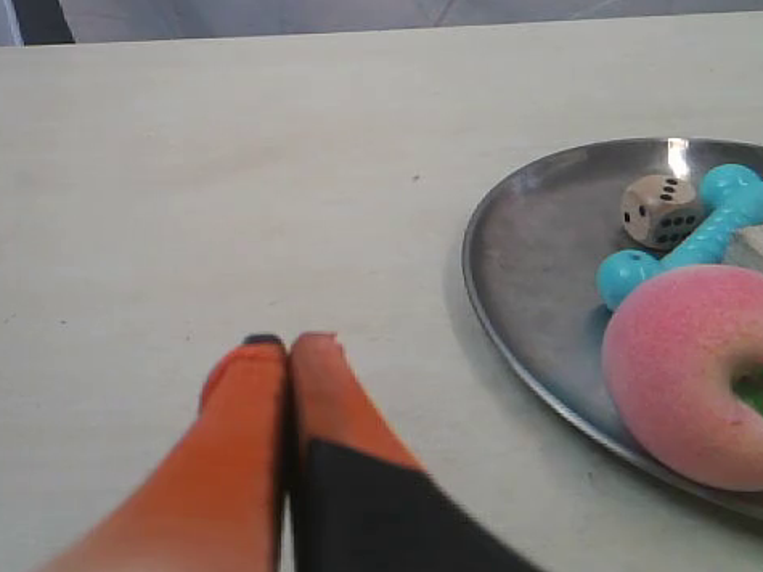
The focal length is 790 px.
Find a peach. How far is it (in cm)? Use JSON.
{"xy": [697, 328], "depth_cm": 26.1}
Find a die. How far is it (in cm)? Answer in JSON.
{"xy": [662, 208], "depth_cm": 39.3}
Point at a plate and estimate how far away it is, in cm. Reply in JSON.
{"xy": [540, 232], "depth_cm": 42.1}
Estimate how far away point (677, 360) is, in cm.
26.2
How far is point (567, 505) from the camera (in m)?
0.287
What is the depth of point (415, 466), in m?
0.082
